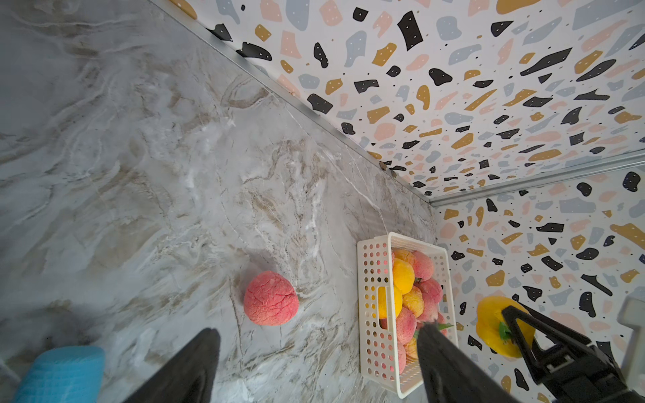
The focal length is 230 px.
State how much farther from the camera the spot at pixel (291, 115) is than the spot at pixel (198, 272). Use m.
0.145

Check if the spot at pixel (548, 232) is closer to camera than the spot at pixel (401, 98). True or false?
false

Identify the one closer to the camera: the spot at pixel (368, 323) or the spot at pixel (77, 70).
spot at pixel (77, 70)

Tell me the distance between the spot at pixel (548, 232) and the spot at pixel (198, 272). Use m.
0.931

